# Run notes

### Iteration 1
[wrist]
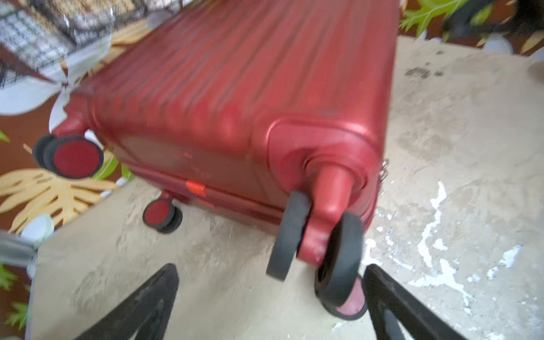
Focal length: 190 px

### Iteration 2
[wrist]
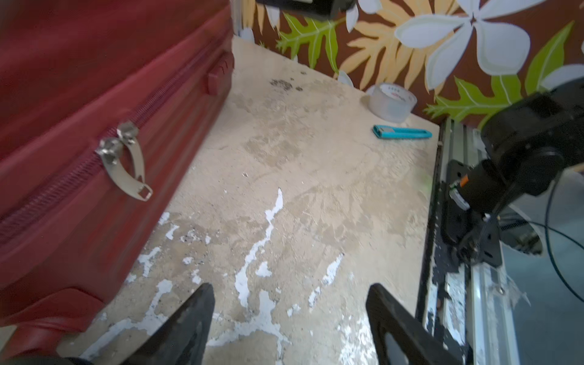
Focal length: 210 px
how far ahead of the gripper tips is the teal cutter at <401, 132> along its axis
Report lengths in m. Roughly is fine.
0.36 metres ahead.
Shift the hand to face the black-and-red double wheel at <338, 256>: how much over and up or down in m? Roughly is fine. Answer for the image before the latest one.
Adjust 0.03 metres right and 0.01 metres up.
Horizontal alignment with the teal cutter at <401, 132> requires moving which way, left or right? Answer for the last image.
Easy: right.
